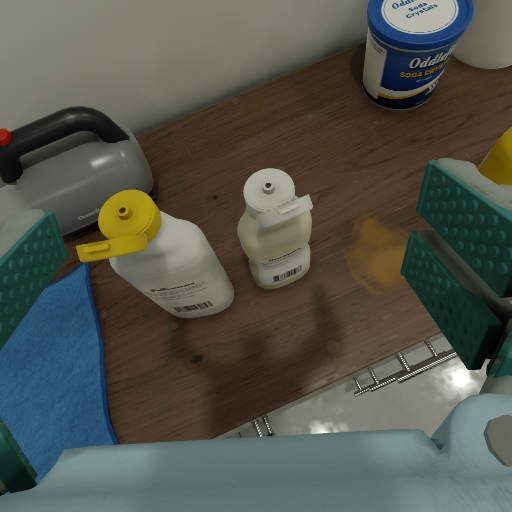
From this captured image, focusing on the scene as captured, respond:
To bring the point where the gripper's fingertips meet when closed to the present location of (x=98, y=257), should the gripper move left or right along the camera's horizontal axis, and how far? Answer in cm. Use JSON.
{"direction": "left", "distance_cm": 8.1}

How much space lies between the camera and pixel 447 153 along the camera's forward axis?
0.479m

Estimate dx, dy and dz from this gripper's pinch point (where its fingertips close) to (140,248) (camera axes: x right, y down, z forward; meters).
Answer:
(-0.062, 0.006, 0.089)

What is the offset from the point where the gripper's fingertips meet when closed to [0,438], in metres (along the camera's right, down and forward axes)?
(-0.034, 0.038, -0.072)

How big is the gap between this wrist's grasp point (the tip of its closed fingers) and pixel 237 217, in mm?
352

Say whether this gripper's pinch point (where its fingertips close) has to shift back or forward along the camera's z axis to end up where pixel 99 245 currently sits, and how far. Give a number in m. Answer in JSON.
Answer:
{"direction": "forward", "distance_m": 0.073}

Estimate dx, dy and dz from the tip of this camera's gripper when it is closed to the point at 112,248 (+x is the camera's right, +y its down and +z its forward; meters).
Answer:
(-0.074, 0.006, 0.078)

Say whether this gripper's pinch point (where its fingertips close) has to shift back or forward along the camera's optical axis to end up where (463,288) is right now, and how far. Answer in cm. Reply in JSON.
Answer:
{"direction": "back", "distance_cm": 2.3}

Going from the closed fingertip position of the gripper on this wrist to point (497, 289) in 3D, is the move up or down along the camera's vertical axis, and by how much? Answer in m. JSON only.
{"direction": "down", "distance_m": 0.018}

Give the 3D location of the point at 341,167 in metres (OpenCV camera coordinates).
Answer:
(0.111, -0.115, 0.489)

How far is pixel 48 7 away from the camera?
1.269 ft

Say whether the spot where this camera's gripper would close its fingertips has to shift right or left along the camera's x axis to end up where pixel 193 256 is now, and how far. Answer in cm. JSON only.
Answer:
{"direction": "left", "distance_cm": 4.4}

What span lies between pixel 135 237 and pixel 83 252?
0.029 meters

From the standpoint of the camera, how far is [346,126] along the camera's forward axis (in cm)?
51.4

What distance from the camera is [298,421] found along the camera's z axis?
1.108 meters

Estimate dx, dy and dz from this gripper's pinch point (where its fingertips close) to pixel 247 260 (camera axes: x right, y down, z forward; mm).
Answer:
(-5, 16, 325)

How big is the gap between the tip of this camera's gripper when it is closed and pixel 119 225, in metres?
0.149

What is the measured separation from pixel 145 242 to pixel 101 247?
2.8 centimetres

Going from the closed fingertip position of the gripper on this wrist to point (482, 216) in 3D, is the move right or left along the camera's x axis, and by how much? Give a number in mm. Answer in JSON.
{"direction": "right", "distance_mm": 63}
